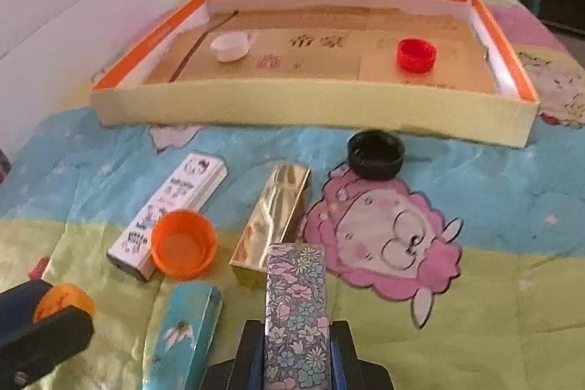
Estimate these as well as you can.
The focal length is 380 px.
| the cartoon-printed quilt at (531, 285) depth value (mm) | 149 |
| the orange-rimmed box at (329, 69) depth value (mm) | 267 |
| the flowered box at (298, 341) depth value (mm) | 111 |
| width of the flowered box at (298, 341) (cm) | 2 |
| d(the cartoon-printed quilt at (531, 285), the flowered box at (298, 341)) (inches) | 4 |
